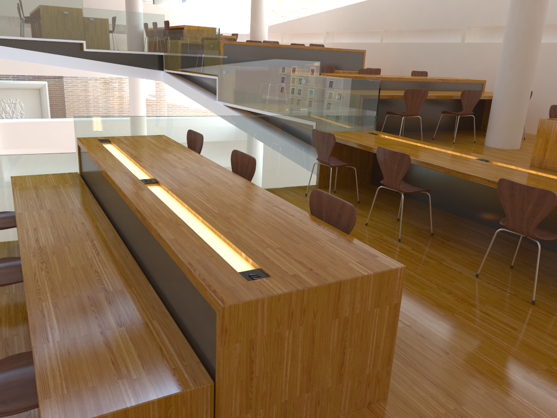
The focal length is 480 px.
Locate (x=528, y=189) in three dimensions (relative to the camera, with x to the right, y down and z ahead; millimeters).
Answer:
(1474, -114, 2839)

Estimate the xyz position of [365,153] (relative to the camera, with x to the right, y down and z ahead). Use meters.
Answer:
(0.99, -0.62, 5.45)

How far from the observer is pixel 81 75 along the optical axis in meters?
13.8

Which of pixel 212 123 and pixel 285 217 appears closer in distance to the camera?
pixel 285 217

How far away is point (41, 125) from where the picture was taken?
1364cm

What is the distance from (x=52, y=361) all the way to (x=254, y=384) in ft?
2.34

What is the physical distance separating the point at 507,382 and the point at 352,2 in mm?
10827

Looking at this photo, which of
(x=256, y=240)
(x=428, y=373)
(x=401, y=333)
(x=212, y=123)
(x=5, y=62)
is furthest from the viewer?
(x=5, y=62)

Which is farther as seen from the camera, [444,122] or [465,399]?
[444,122]

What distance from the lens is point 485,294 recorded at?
3.00 meters

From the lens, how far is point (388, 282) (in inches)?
71.8

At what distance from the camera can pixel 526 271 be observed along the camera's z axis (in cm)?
338

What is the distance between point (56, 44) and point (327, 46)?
20.6ft

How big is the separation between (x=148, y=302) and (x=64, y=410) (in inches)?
26.8

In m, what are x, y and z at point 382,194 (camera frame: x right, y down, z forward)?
(1.11, -0.16, 5.17)

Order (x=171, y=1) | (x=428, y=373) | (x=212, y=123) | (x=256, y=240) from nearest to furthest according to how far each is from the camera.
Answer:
(x=256, y=240) < (x=428, y=373) < (x=212, y=123) < (x=171, y=1)

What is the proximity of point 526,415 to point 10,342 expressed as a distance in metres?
2.70

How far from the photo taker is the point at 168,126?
4505mm

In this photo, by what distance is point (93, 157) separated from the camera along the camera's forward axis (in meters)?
3.41

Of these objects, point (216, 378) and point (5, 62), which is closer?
point (216, 378)

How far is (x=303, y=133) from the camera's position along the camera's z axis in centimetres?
512

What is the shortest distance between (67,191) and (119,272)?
158cm

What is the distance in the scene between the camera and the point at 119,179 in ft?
9.40
